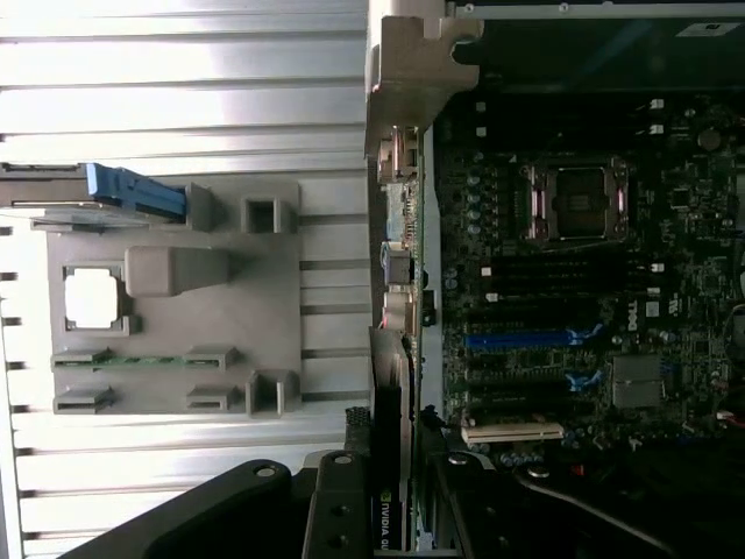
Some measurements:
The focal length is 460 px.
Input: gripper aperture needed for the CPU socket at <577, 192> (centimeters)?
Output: Approximately 8.3 cm.
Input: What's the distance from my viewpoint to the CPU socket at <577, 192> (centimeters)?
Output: Approximately 38.8 cm.
